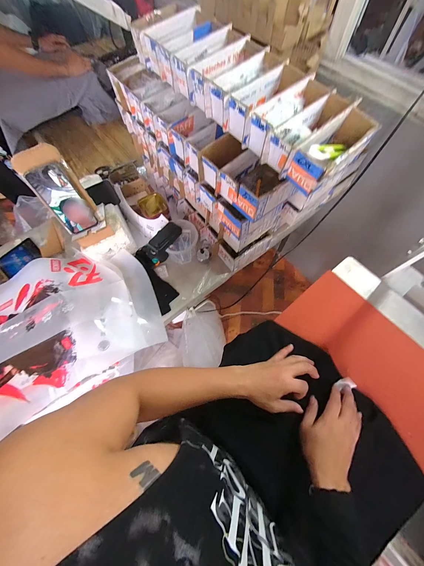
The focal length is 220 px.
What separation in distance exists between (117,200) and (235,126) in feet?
1.47

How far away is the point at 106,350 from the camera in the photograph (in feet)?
1.79

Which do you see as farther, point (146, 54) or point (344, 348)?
point (146, 54)

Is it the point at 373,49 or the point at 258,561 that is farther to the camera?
the point at 373,49

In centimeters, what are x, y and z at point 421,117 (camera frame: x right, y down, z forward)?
(56.4, -44.5, 59.7)

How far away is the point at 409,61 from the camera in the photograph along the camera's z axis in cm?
82.8

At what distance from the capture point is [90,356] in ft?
1.79

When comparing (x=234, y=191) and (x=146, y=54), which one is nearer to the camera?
(x=234, y=191)

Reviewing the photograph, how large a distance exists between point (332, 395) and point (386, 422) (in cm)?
12.1

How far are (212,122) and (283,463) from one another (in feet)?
2.64

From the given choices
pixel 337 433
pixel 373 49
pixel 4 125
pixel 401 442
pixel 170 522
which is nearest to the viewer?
pixel 170 522

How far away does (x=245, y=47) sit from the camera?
509 mm

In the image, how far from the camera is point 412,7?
59.2cm

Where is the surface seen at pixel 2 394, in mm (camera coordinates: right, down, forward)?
(-543, 289, 575)

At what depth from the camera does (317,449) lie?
0.38 metres

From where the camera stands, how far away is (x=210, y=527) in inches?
7.56

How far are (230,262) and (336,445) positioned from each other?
1.610 feet

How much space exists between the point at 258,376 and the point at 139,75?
2.837ft

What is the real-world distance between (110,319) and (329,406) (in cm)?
54.1

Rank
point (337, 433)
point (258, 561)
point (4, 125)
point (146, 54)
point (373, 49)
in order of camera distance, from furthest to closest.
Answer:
point (4, 125) → point (373, 49) → point (146, 54) → point (337, 433) → point (258, 561)

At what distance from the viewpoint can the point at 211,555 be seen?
0.572 feet

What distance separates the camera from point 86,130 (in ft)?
3.54

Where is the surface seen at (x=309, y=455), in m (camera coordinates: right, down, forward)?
(0.168, 0.298, 0.383)
